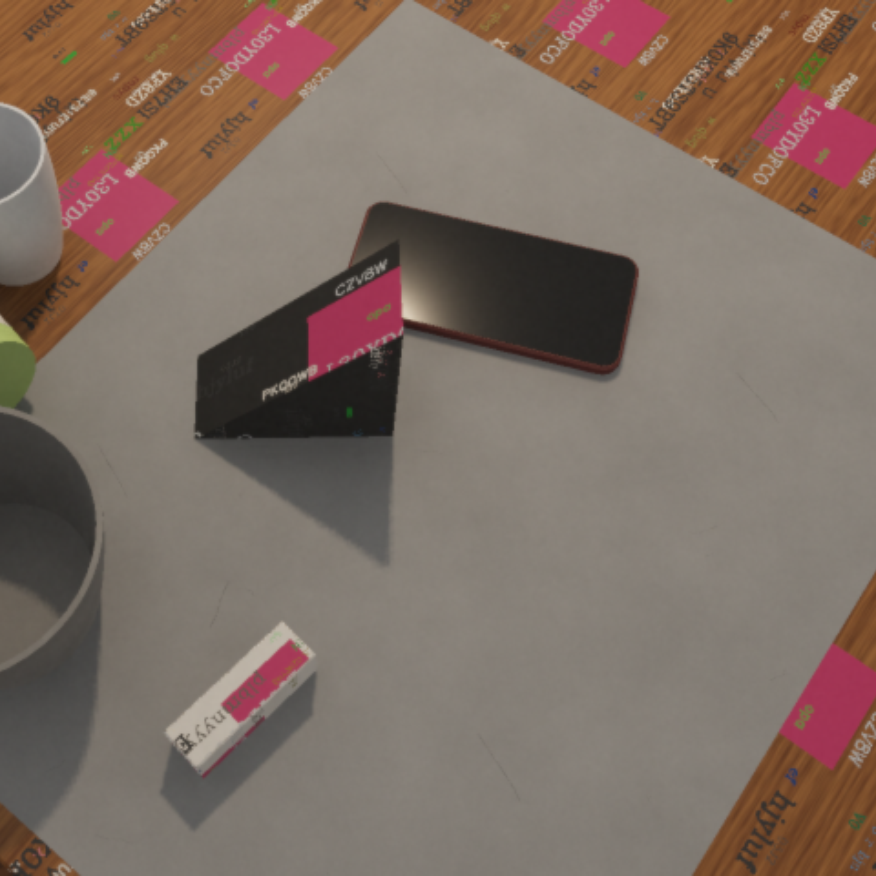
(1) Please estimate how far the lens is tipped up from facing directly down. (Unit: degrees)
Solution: 26
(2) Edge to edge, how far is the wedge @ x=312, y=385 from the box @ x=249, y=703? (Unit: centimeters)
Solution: 10.8
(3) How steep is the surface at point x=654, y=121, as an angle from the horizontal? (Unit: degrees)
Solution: 0
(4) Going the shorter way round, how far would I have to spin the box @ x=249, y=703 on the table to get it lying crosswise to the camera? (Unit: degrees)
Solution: 47
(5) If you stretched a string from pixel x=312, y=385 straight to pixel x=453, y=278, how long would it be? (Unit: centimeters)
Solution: 13.2
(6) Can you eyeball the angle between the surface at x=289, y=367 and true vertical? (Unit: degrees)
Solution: 45
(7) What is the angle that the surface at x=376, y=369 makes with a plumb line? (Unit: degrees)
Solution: 0
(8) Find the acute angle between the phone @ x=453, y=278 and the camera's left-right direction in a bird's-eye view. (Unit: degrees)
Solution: 14
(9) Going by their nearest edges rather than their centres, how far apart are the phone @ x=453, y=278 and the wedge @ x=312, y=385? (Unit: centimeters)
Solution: 1.7
